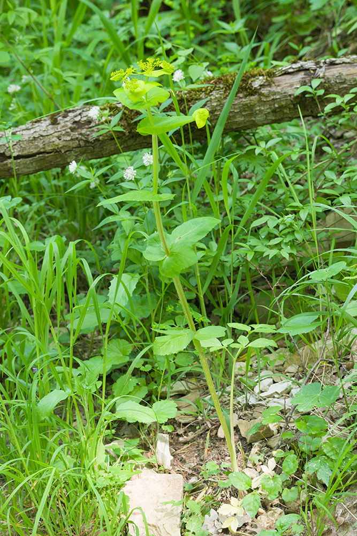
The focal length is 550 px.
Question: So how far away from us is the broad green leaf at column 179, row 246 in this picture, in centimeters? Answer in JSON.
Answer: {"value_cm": 73.9}

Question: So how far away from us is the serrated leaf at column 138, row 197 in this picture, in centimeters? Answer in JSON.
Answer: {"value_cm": 69.4}

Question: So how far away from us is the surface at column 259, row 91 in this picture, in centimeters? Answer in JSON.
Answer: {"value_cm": 113.0}

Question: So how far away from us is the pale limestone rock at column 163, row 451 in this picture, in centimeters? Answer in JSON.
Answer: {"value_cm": 87.3}

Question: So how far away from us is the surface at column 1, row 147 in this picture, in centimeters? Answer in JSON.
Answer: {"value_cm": 117.6}

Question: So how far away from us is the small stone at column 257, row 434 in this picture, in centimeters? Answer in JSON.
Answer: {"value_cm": 84.0}

